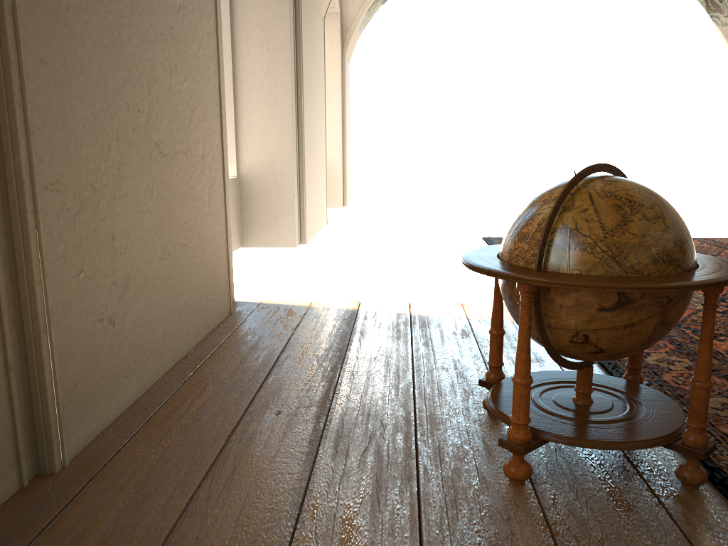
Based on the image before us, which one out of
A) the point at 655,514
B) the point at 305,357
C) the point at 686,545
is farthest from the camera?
the point at 305,357

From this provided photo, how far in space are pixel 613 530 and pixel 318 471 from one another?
4.31 feet

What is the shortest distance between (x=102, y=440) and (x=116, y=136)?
1701 millimetres

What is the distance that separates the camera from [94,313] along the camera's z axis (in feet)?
11.1

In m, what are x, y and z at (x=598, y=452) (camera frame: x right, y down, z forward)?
(1.19, 0.85, 3.20)

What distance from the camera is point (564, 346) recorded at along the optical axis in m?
2.92

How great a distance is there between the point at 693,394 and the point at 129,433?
2836 millimetres

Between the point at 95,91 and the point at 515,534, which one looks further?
the point at 95,91

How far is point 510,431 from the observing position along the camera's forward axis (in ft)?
9.42

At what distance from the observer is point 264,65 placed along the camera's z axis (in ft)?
32.0

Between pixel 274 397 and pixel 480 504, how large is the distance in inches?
64.1

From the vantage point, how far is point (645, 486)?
113 inches

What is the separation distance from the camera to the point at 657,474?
2978 millimetres

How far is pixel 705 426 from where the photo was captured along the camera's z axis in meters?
2.78

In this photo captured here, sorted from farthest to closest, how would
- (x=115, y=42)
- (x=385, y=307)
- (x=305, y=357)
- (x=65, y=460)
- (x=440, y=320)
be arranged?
1. (x=385, y=307)
2. (x=440, y=320)
3. (x=305, y=357)
4. (x=115, y=42)
5. (x=65, y=460)

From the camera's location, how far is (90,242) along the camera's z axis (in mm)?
3328

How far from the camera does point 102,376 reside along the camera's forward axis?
11.4ft

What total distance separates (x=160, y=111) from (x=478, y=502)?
3.21 m

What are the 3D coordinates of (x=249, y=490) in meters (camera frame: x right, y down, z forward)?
(-0.52, 0.93, 2.85)

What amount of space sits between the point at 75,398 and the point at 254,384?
3.99ft

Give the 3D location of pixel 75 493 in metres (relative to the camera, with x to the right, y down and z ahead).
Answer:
(-1.30, 0.93, 2.83)

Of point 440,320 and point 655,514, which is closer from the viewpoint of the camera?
point 655,514
